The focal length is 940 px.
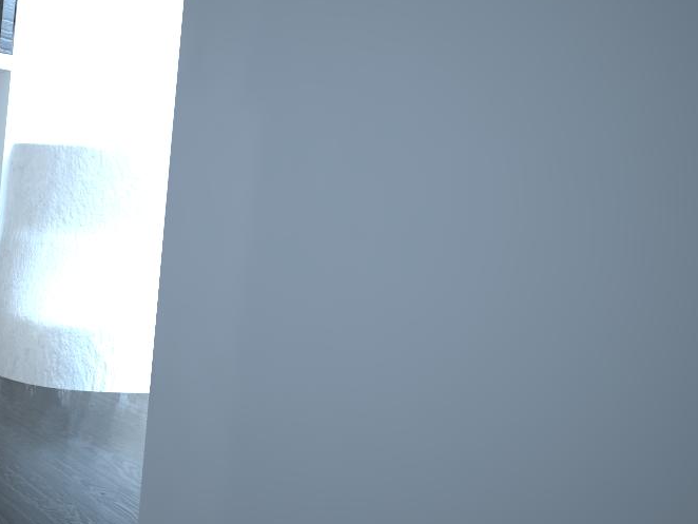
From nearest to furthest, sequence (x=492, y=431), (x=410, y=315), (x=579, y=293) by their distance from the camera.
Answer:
(x=579, y=293)
(x=492, y=431)
(x=410, y=315)

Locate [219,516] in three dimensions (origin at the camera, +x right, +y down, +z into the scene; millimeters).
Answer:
(-103, 203, 758)

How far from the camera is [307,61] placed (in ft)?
2.29

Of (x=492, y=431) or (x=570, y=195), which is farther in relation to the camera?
(x=492, y=431)

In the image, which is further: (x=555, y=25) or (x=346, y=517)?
(x=346, y=517)

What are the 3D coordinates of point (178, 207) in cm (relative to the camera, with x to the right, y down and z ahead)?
(-15, -5, 85)

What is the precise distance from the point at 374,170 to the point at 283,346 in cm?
16

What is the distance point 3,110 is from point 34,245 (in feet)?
3.59

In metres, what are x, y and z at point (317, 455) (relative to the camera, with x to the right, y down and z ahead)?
(-0.02, 0.14, 0.66)

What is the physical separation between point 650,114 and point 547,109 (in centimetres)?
7

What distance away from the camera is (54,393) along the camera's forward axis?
576 cm

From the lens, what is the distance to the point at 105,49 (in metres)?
7.12

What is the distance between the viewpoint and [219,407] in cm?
77

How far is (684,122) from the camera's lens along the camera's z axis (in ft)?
1.45

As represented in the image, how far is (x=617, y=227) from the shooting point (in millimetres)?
471

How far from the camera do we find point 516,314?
52 centimetres

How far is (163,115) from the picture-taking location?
7.45 metres

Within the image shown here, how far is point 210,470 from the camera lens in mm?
774

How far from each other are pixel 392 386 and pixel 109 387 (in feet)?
18.5

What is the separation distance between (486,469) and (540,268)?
119 mm

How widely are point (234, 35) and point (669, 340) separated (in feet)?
1.57

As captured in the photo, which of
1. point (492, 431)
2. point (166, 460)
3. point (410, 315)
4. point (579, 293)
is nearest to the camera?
point (579, 293)

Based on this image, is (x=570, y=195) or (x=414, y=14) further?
(x=414, y=14)
